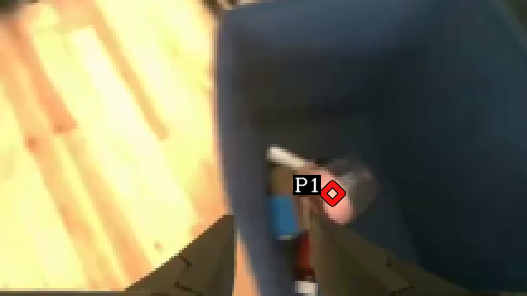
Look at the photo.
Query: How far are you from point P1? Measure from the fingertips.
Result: 33.6 cm.
